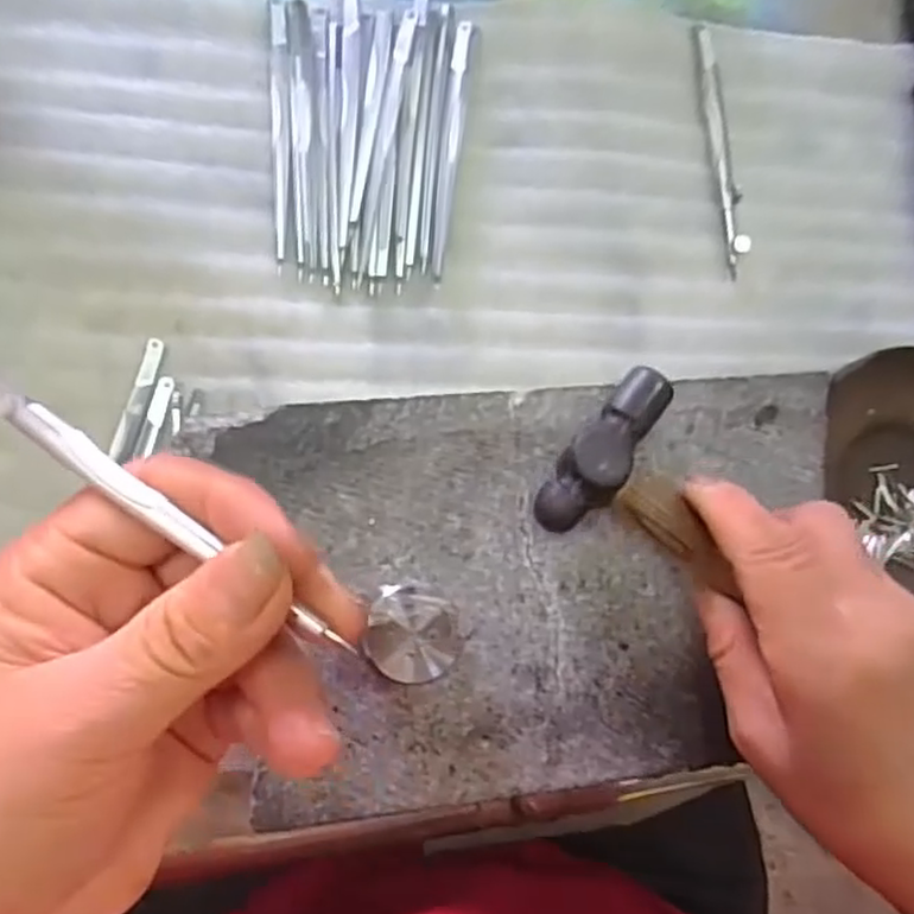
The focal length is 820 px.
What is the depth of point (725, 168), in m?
0.36
